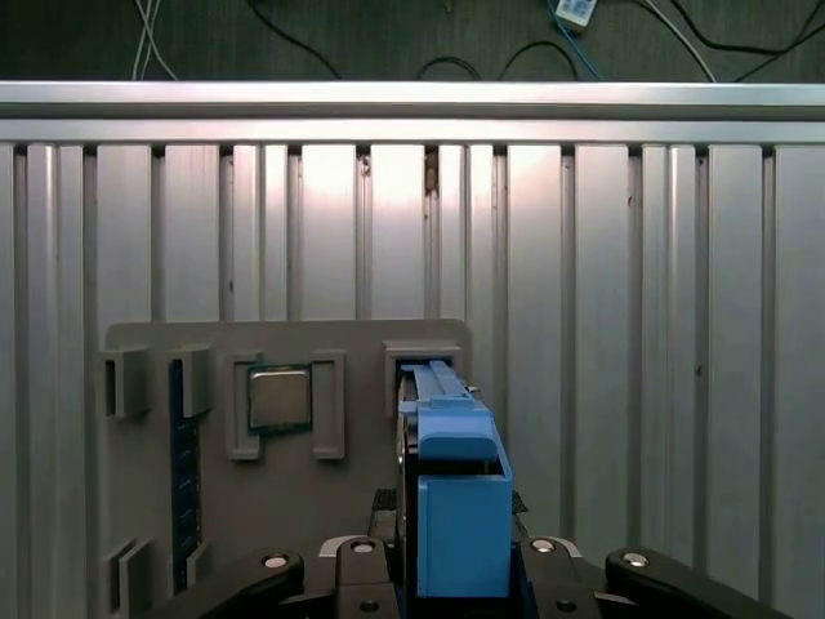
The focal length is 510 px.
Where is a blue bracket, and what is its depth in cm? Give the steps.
Position in the image: (465, 510)
Edges: (418, 484), (510, 474)
Span in pixels = √((510 − 418)² + (484 − 474)²) = 93 px
Real span ≈ 2.1 cm
Distance from the camera = focal length × real span / span in pixels = 510 × 2.1 / 93 = 11.5 cm
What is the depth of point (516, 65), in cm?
113.6
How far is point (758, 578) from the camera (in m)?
0.302
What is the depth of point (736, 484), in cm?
30.1
